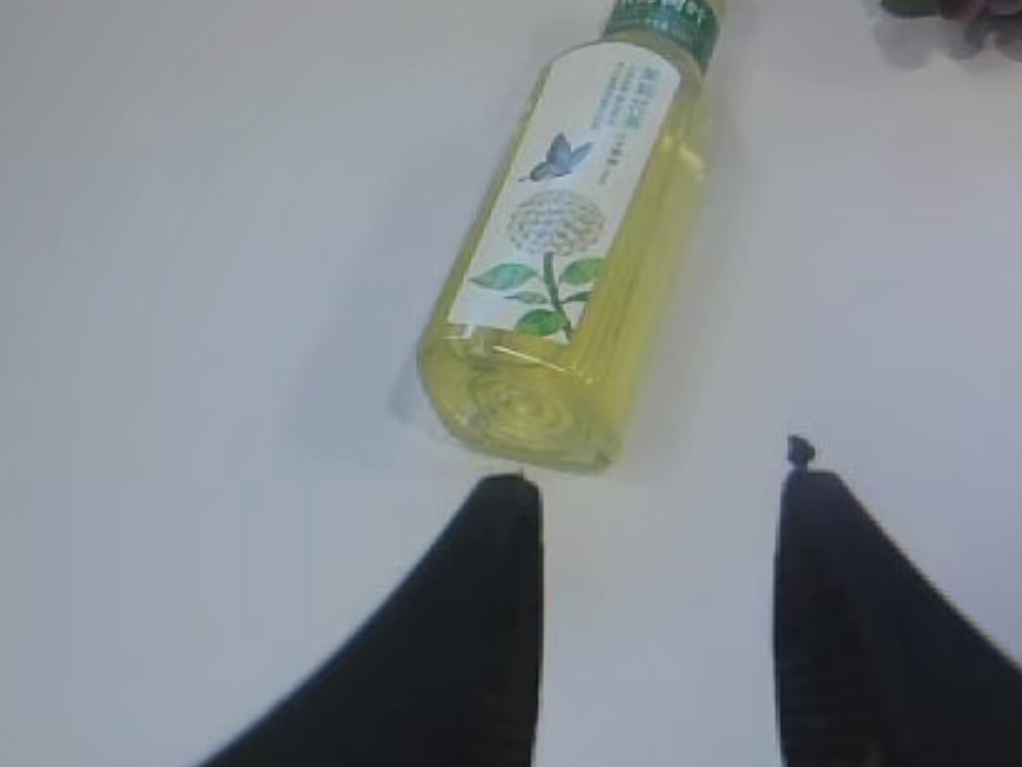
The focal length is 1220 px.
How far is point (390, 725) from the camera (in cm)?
7.6
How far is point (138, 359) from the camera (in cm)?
42.1
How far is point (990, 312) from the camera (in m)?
0.406
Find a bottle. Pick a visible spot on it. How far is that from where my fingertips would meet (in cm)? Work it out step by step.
Where the fingertips would meet: at (657, 563), depth ≈ 12.0 cm
Bottle: at (542, 329), depth ≈ 34.5 cm
Ahead = object depth - fingertip depth = 34.5 - 12.0 = 22.5 cm
Right of the fingertips ≈ -2.8 cm
Down from the fingertips ≈ -0.7 cm
Total distance = √(ahead² + right² + down²) = √(22.5² + (-2.8)² + (-0.7)²) = 22.7 cm
